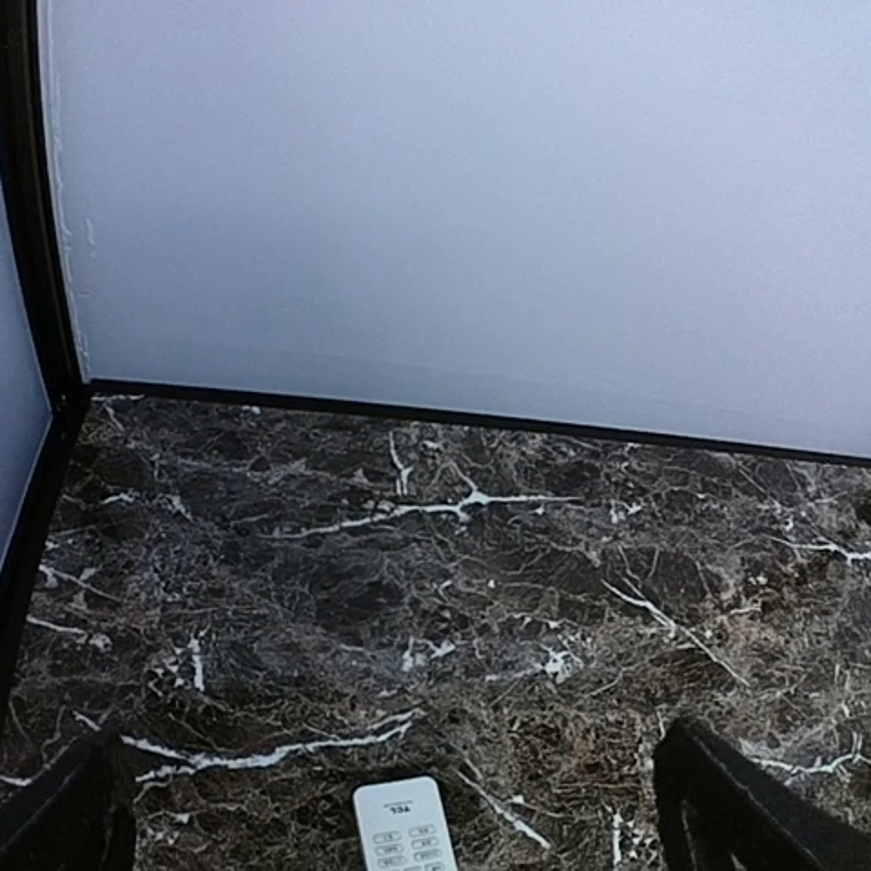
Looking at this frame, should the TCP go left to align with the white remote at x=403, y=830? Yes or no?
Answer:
No.
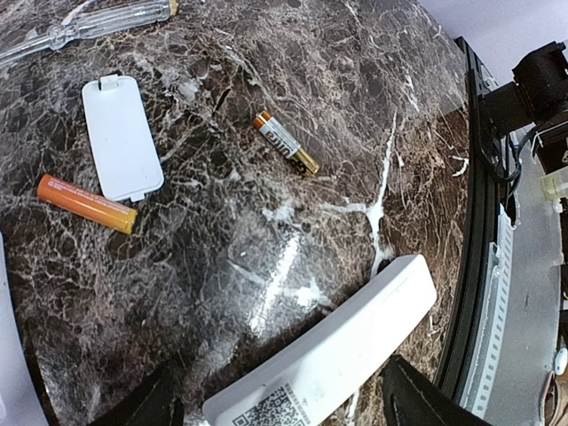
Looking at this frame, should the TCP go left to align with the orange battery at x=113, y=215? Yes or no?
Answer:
Yes.
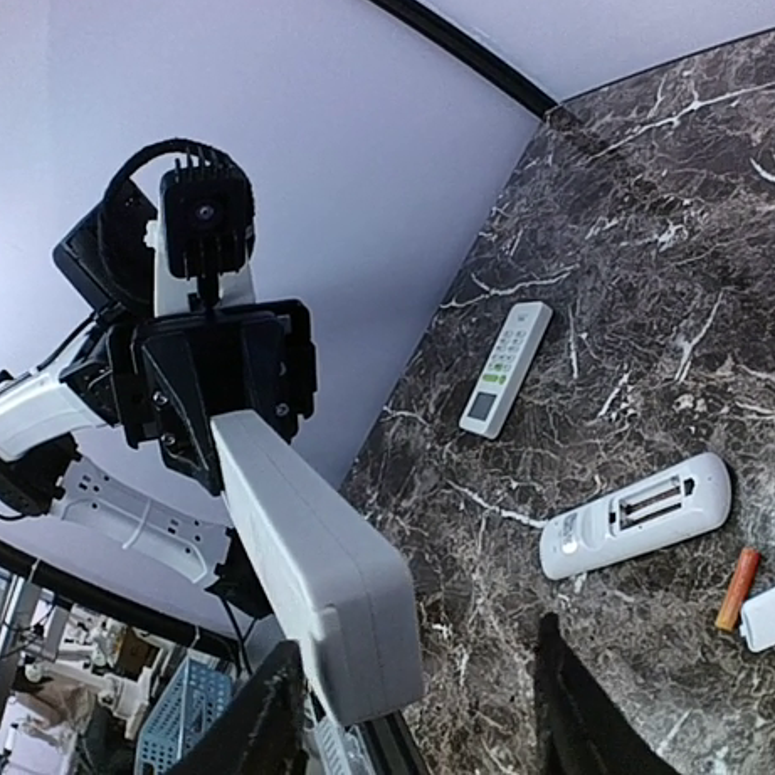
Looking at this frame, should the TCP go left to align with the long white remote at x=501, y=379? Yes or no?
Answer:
No.
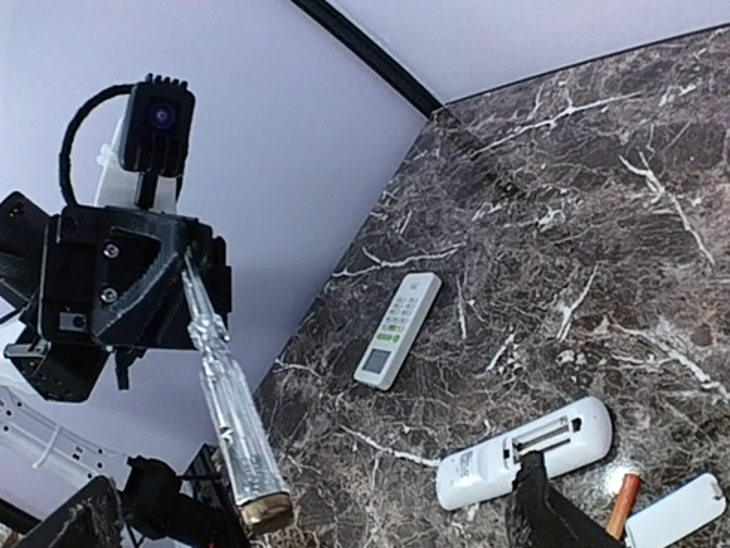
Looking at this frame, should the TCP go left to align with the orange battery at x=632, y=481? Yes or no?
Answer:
No.
